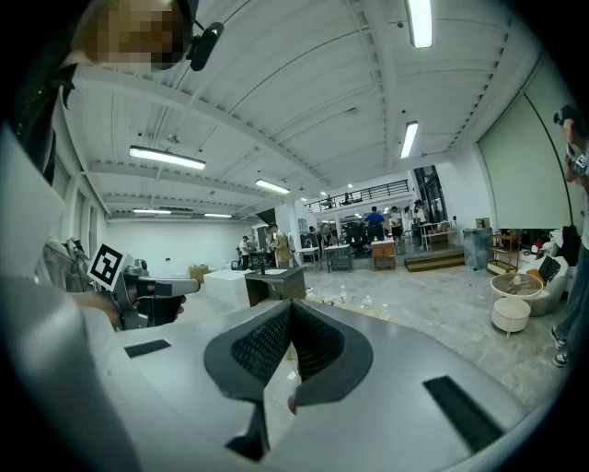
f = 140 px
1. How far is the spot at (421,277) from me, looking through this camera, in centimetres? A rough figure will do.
220 centimetres from the camera.
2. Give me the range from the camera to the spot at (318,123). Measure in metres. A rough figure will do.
About 1.80 metres.
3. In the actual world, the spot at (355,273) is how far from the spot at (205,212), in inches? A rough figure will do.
About 224 inches, straight-line.
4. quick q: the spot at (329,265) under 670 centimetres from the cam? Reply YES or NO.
YES
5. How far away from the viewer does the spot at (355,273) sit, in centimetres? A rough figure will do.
Estimated at 353 centimetres.
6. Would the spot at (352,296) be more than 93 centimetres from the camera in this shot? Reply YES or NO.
YES
